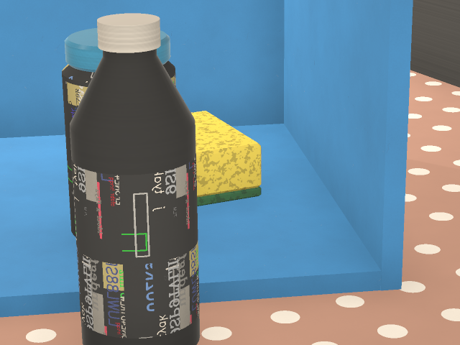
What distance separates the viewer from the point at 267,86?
921 millimetres

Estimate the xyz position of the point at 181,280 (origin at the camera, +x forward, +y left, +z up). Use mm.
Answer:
(570, 24, -54)

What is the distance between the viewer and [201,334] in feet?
1.985

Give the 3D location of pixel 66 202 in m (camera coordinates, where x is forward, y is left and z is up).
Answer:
(0.763, 0.109, -0.020)

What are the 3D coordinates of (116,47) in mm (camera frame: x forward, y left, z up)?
(538, 53, 59)

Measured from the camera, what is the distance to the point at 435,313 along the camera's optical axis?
24.62 inches

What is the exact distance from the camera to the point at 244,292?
0.643m

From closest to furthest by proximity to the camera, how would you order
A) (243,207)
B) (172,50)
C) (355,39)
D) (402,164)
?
(402,164), (355,39), (243,207), (172,50)

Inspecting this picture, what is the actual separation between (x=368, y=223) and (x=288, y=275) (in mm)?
63

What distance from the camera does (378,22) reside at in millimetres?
627

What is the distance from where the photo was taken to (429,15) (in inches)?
43.62

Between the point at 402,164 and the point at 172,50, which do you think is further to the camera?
the point at 172,50

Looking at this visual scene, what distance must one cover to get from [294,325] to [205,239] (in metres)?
0.106

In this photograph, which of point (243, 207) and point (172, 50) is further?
point (172, 50)

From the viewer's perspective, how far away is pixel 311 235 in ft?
2.306

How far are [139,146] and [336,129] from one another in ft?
0.770

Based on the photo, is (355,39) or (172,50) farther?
(172,50)

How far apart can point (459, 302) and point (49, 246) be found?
0.243m

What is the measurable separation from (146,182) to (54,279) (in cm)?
12.9

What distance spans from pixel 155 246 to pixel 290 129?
14.39 inches

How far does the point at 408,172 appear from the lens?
2.793 feet

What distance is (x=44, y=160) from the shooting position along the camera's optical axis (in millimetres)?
849

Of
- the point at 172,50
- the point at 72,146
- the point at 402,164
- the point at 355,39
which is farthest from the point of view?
the point at 172,50
